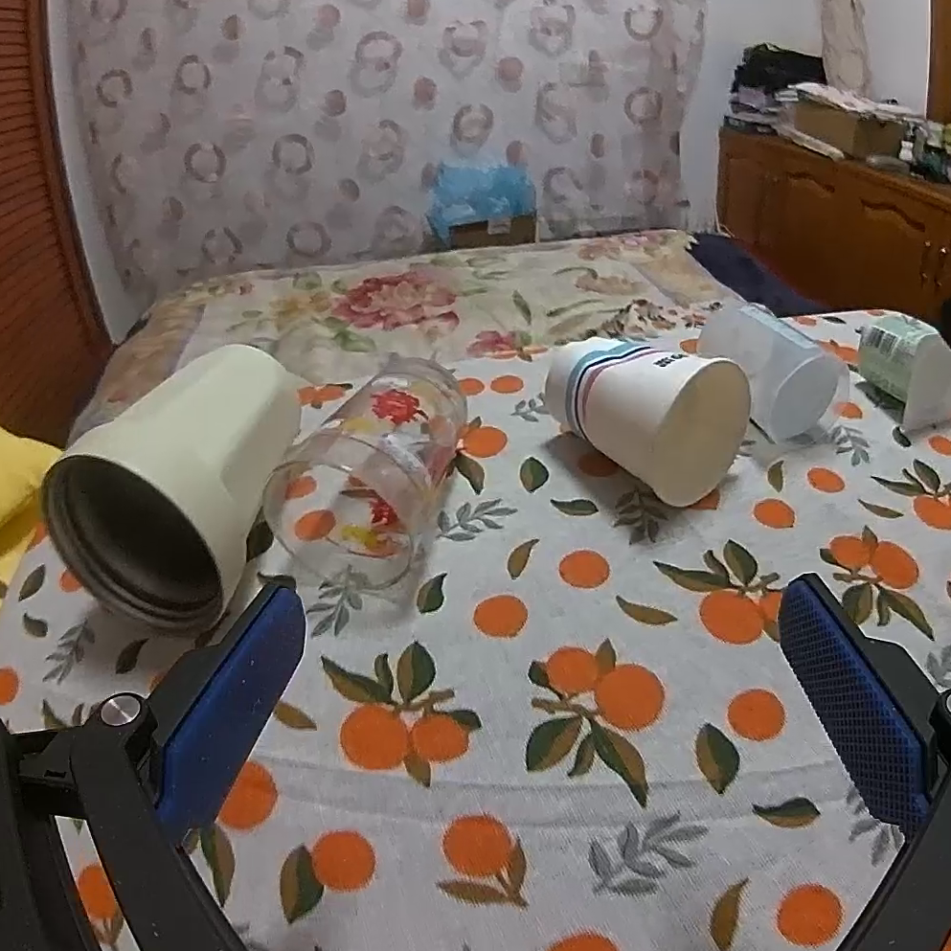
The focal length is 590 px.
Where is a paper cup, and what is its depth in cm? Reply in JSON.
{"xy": [667, 417], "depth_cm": 23.7}
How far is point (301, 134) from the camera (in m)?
1.753
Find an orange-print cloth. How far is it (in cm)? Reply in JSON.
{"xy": [561, 775], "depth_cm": 16.4}
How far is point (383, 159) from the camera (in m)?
1.891
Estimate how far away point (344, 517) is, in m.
0.268
